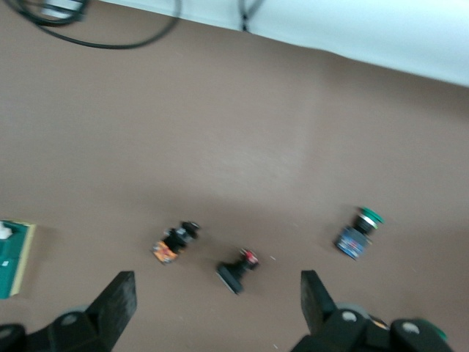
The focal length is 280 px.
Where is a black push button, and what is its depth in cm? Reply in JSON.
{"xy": [239, 270], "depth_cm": 45.0}
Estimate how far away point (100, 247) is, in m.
0.477
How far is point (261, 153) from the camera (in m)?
0.473
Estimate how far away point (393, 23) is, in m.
0.447
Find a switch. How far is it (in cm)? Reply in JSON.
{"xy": [14, 258], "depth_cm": 45.2}
